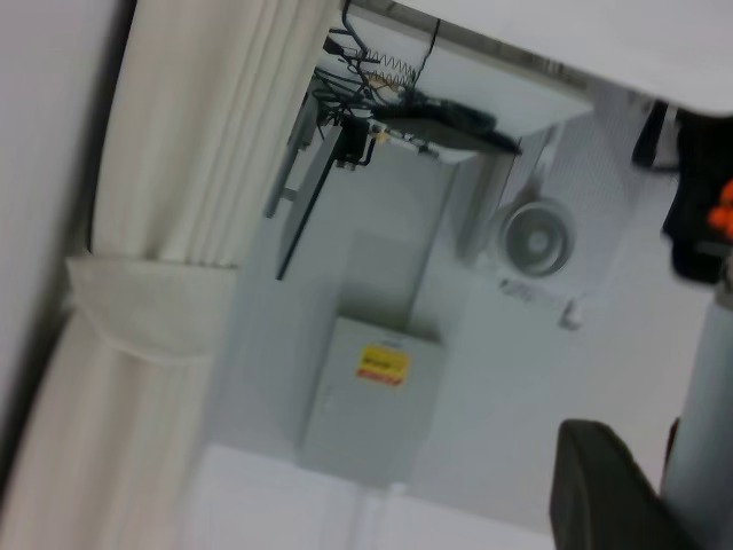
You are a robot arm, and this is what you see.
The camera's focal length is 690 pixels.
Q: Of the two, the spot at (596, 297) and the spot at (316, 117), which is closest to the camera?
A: the spot at (316, 117)
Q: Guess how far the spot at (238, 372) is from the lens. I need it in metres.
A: 3.31 metres
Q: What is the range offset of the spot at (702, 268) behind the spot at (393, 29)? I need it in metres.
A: 1.23 metres
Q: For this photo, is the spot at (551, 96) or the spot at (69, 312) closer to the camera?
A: the spot at (69, 312)
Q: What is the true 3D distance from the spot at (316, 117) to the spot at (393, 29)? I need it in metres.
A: 0.95 metres
